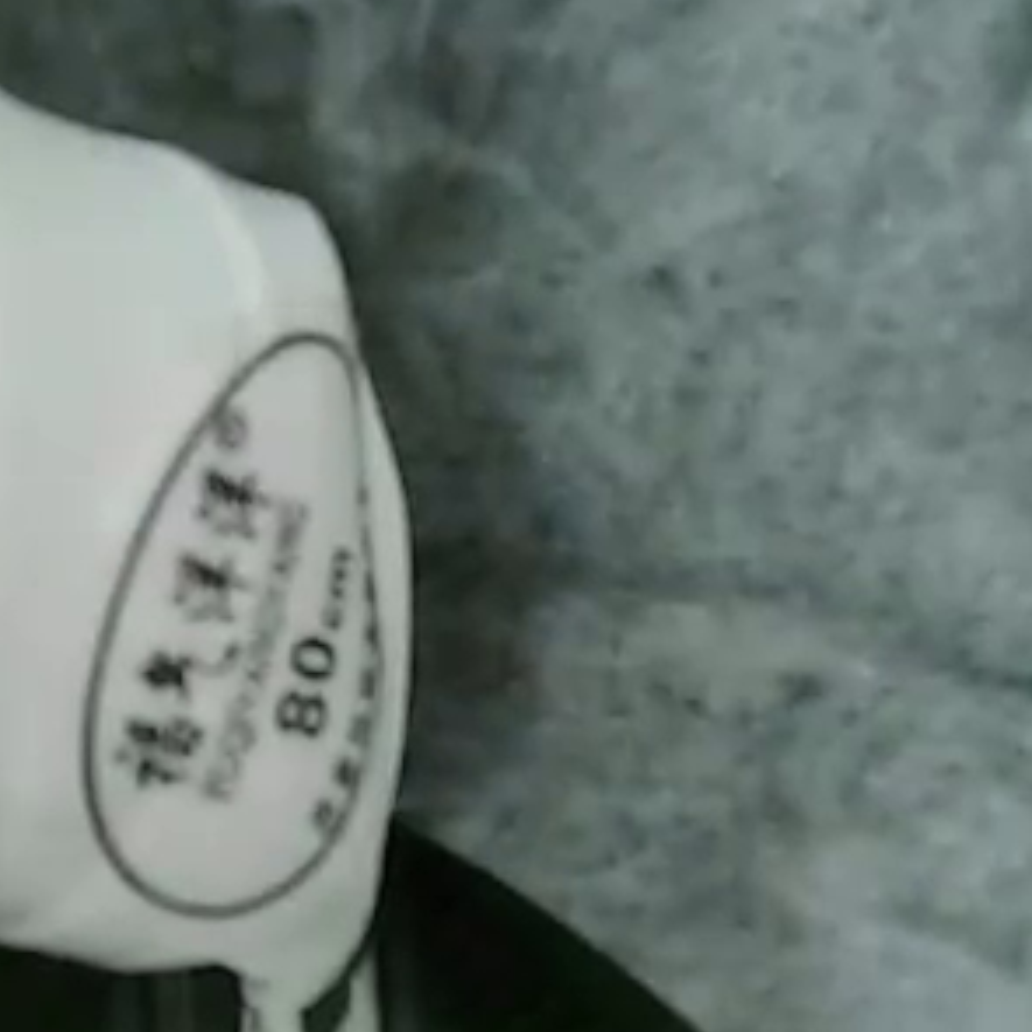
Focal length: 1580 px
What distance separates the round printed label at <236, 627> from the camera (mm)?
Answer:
The round printed label at <236, 627> sits about 95 millimetres away.
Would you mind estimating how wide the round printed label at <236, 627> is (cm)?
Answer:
roughly 1.7 centimetres
